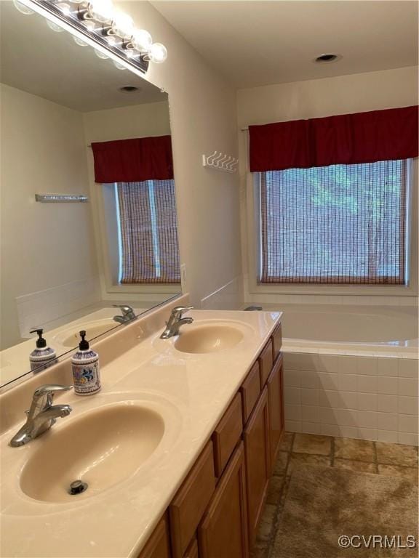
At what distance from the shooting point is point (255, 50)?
261 cm

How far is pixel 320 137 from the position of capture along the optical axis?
3.24m

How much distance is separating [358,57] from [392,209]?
1.19m

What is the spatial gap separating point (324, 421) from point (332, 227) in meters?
1.68

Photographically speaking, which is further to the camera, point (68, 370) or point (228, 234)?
point (228, 234)

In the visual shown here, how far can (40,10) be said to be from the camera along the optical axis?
1314mm

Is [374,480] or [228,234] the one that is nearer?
[374,480]

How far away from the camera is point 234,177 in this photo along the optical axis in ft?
11.3

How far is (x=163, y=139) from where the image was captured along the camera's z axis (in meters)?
2.09

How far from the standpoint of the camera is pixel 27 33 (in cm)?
127

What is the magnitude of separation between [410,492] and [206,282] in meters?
1.62

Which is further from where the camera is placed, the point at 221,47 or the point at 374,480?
the point at 221,47

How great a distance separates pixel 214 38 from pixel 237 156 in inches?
46.8

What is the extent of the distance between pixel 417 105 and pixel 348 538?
2916 millimetres

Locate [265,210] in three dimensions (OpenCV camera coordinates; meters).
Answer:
(0.50, -0.61, 3.62)

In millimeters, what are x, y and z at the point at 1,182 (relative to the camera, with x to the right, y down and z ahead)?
(-597, -279, 1165)

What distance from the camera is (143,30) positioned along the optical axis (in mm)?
1801

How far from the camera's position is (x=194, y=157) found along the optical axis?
252 centimetres

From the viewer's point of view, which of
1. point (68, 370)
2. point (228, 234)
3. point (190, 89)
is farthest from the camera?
point (228, 234)

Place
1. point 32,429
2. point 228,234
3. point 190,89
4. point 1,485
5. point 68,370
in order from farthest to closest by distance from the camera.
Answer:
point 228,234 > point 190,89 > point 68,370 > point 32,429 > point 1,485

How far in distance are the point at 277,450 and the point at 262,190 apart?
2.27 meters

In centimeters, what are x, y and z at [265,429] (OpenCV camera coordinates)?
(24, 65, 175)

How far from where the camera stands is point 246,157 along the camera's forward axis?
3555 mm
